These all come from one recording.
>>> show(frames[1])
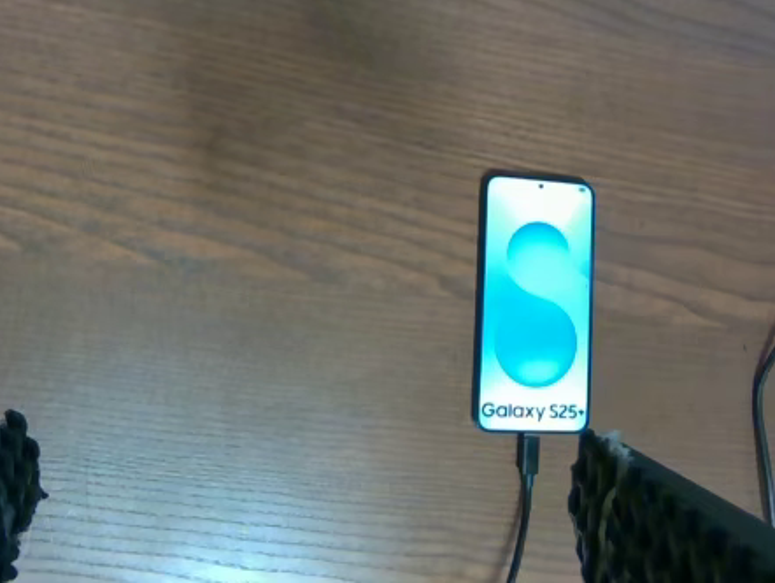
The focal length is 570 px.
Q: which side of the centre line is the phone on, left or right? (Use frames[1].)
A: right
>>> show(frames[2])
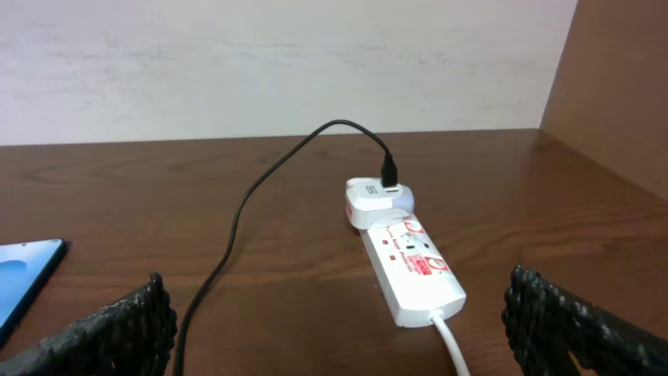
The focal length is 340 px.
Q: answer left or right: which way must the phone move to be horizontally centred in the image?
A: right
